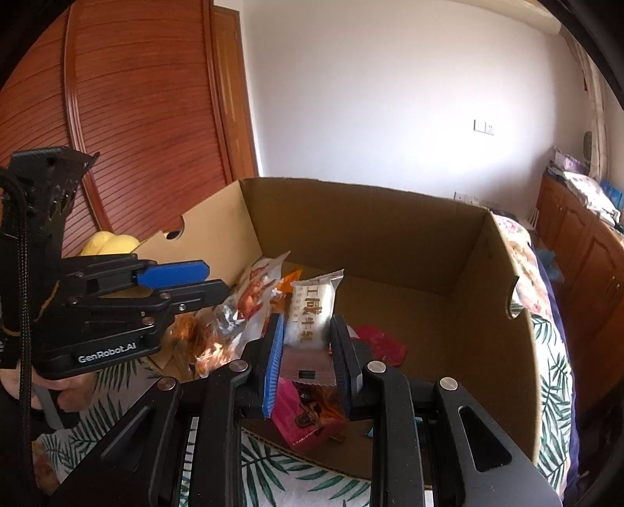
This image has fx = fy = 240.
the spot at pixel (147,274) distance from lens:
153 millimetres
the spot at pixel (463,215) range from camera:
200 millimetres
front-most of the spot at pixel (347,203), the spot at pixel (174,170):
the spot at pixel (347,203)
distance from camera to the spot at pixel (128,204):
688 millimetres
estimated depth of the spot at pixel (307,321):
117 millimetres
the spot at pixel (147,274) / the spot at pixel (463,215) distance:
286 millimetres
